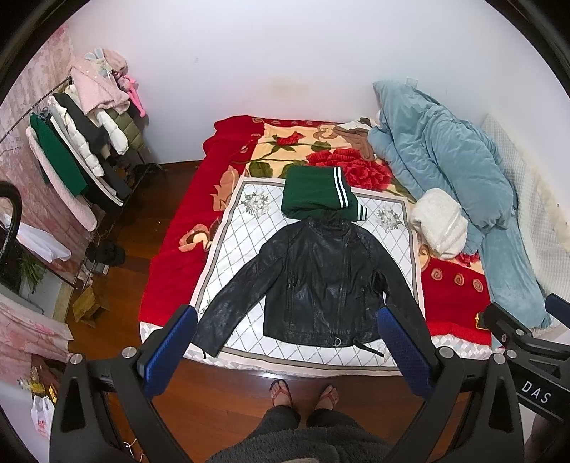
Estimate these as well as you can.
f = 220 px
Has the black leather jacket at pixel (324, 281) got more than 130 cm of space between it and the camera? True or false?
false

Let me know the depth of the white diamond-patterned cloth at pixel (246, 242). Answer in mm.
834 mm

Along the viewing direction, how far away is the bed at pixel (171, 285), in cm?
71.7 cm

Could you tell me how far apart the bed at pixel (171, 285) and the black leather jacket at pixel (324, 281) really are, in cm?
56.1 cm

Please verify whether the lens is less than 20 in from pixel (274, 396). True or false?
false

